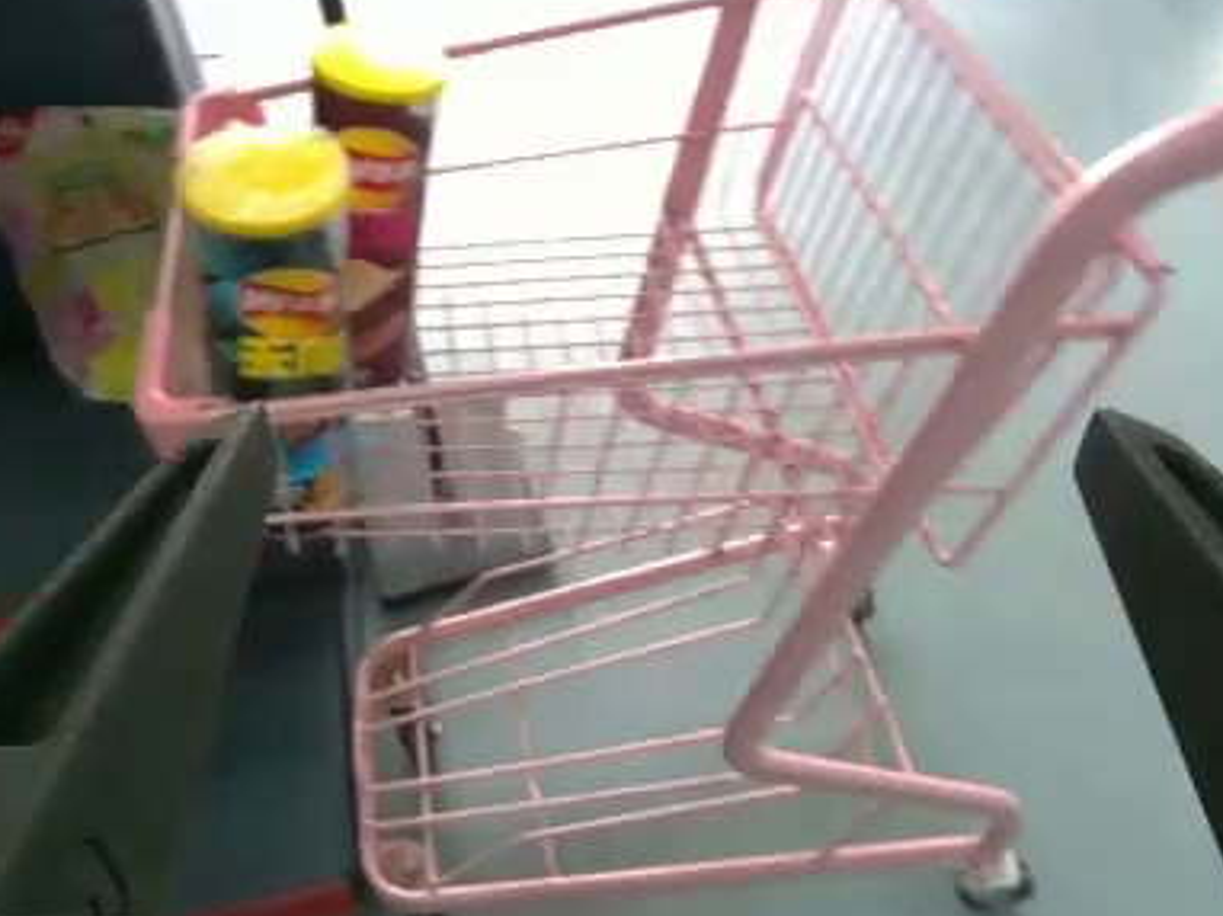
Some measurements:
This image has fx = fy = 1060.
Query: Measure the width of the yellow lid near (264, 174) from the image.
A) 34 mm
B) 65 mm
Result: B) 65 mm
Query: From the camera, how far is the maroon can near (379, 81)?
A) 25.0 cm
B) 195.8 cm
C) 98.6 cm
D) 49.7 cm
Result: D) 49.7 cm
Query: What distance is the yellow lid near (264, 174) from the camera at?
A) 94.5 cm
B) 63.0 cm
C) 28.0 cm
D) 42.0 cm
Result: D) 42.0 cm
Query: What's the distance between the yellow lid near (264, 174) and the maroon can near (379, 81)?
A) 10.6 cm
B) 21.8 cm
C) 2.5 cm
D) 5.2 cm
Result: A) 10.6 cm
